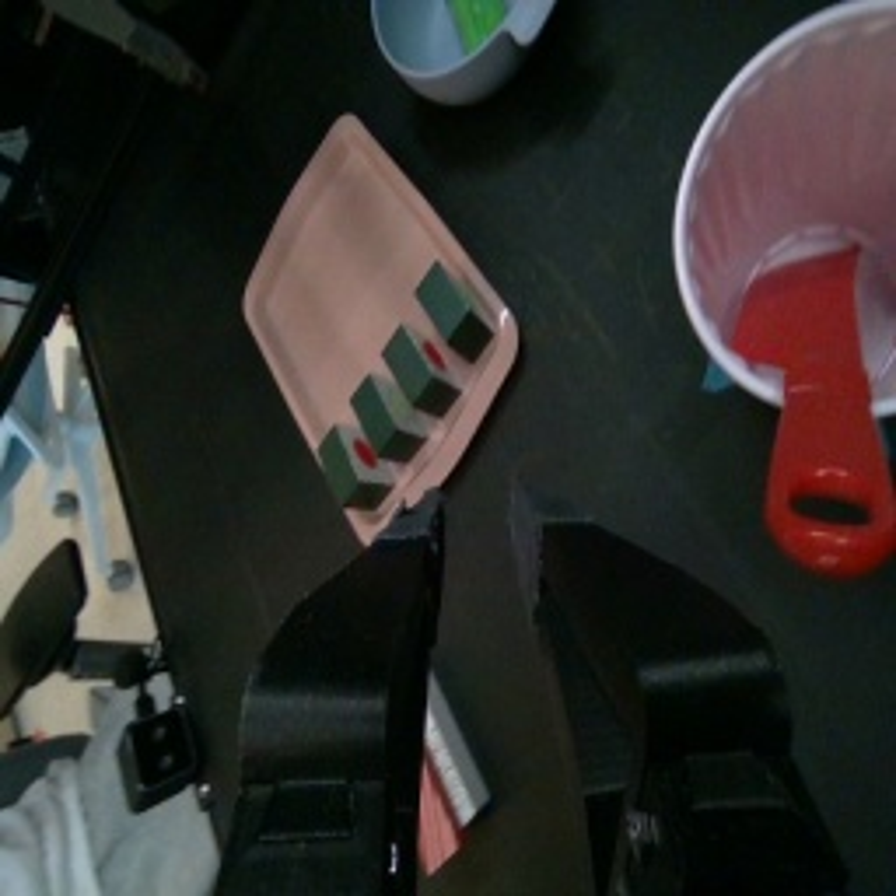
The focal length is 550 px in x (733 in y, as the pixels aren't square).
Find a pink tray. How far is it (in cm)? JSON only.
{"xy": [344, 264], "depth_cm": 41.3}
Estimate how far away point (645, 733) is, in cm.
7.2
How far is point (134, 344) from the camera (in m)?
0.556
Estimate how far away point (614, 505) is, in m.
0.301
